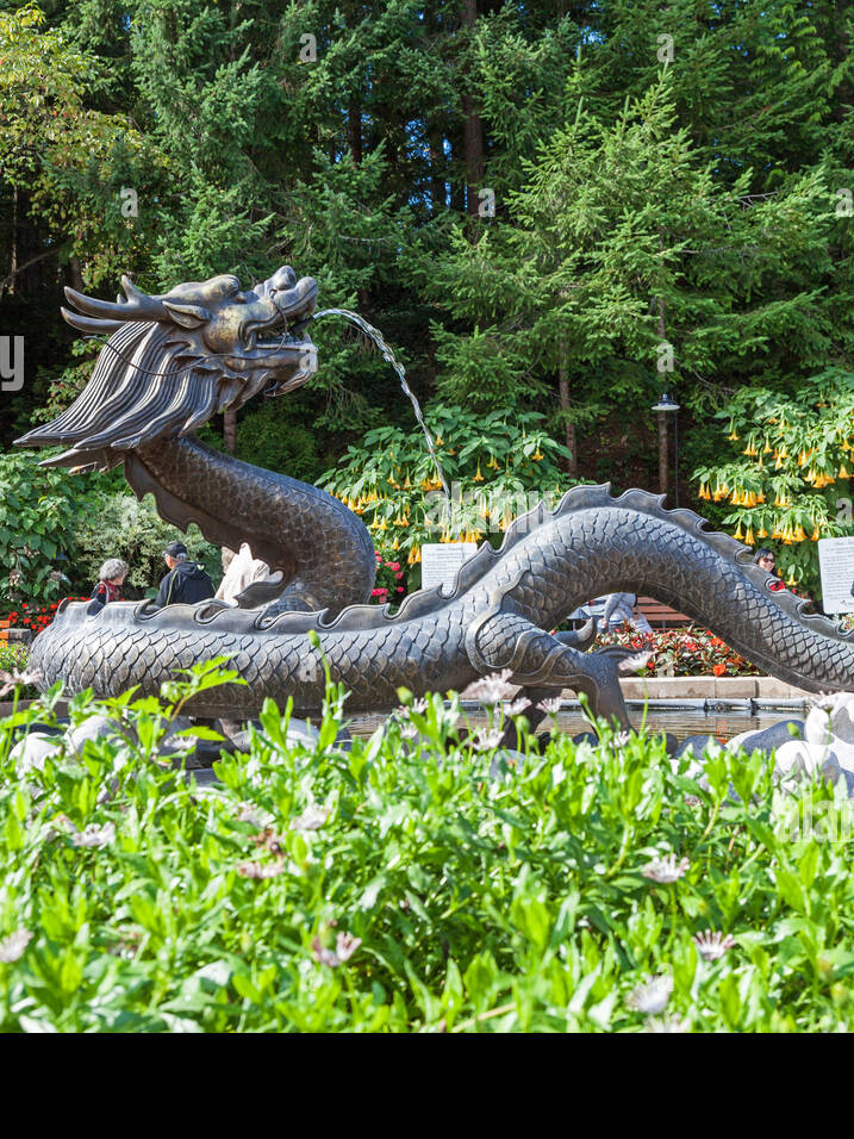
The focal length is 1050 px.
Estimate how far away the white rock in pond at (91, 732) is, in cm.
420.7
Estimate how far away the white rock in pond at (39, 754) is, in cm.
331.3
